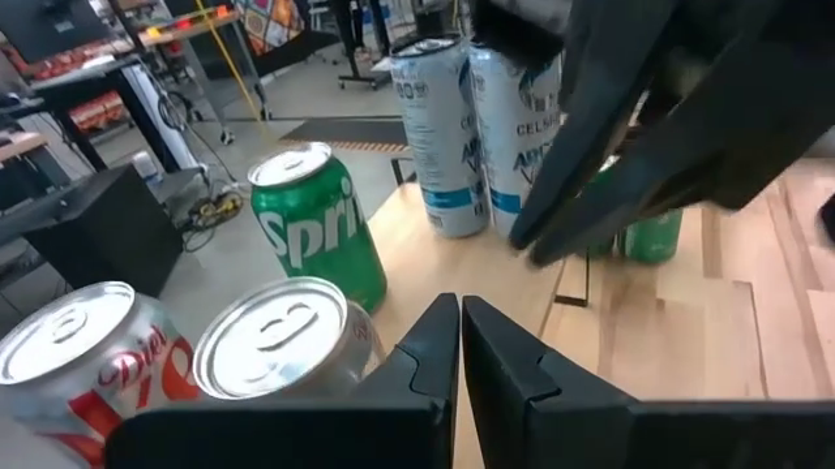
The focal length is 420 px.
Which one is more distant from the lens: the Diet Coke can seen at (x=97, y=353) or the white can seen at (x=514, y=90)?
the white can
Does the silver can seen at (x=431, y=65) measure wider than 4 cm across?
yep
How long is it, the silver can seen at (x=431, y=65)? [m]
0.155 m
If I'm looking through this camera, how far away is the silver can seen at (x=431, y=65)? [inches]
11.1 in
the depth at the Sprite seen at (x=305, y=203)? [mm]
248 mm
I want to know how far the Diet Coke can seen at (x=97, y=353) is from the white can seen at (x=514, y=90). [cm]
25.1 cm
